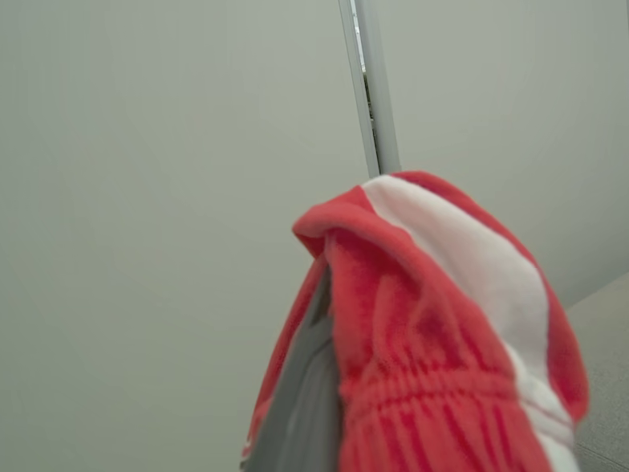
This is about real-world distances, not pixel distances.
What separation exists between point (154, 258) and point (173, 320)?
0.096 meters

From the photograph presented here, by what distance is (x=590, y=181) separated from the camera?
3.529 feet

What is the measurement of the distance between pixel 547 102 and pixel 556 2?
0.841 feet

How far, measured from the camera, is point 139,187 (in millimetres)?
579

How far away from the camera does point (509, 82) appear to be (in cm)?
87.8

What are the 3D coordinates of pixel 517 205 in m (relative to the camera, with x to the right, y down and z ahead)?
(0.515, -0.079, 0.936)

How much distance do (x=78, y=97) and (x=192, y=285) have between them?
0.292 m

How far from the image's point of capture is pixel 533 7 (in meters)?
0.891

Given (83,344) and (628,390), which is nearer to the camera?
(628,390)

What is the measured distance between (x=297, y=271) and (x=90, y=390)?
13.27 inches

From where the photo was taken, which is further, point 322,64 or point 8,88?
point 322,64

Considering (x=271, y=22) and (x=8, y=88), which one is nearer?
(x=8, y=88)

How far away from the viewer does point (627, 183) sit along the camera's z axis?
46.26 inches

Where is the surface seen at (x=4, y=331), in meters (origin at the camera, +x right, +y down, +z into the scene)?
(-0.382, 0.118, 0.524)

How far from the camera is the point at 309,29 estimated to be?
0.667m

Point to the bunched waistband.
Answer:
(448, 345)

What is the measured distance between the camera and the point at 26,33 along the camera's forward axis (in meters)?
0.511

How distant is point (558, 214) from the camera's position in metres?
1.018
